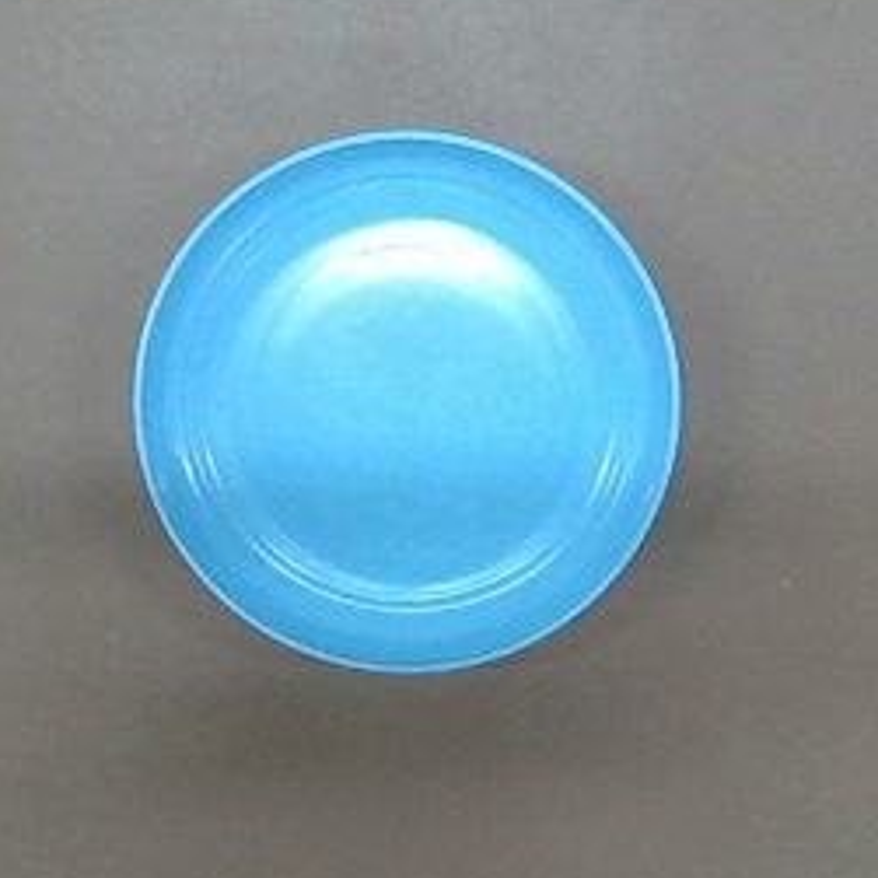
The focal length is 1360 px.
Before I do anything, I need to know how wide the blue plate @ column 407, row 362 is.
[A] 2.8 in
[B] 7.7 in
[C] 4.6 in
[B] 7.7 in
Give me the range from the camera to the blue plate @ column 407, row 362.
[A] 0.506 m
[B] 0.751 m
[A] 0.506 m
